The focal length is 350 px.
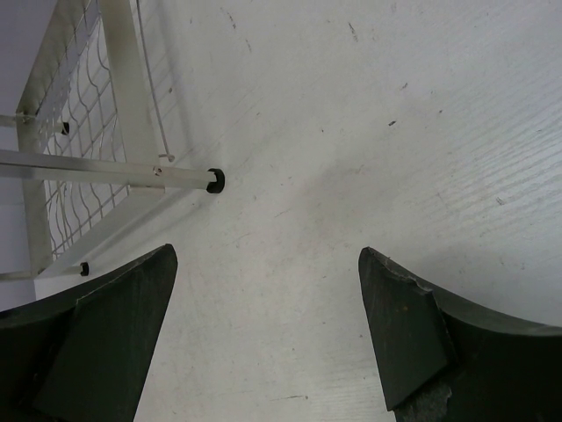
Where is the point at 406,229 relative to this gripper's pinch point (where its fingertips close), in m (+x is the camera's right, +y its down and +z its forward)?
(0.079, -0.009, 0.051)

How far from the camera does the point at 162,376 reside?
403mm

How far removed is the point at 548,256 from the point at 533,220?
0.017m

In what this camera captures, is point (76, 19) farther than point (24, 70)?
No

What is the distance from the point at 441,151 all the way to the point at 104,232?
0.332 m

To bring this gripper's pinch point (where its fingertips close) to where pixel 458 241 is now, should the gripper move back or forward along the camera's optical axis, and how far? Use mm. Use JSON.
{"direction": "forward", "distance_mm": 31}

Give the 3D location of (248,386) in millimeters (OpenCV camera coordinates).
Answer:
(-28, 148, 298)

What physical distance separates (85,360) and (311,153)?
0.641 feet

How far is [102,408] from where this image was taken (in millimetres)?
89

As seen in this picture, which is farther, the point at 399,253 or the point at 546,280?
the point at 399,253

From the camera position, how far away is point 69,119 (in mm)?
607

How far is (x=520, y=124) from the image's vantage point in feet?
0.528

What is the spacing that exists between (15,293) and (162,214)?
2.261 ft

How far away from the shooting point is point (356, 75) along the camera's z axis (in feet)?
0.724

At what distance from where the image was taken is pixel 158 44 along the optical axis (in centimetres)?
39.3

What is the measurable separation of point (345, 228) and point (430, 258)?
0.188 feet

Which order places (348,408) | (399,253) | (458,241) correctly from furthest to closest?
(348,408), (399,253), (458,241)

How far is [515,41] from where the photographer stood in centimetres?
16.2

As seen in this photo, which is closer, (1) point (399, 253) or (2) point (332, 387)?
(1) point (399, 253)

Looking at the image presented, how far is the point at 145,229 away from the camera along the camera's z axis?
423 millimetres

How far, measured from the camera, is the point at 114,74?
293 millimetres

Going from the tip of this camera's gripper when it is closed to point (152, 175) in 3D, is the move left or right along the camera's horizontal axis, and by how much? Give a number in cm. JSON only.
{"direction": "left", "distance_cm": 9.3}

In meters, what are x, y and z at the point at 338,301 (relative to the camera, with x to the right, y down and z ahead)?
(0.039, 0.057, 0.233)

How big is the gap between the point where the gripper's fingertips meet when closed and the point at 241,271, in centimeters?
15.7

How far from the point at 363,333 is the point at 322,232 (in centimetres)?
7.1

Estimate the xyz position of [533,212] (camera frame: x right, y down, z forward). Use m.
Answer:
(0.117, -0.002, 0.158)

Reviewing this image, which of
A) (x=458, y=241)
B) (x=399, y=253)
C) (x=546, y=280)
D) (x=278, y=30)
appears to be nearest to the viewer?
(x=546, y=280)
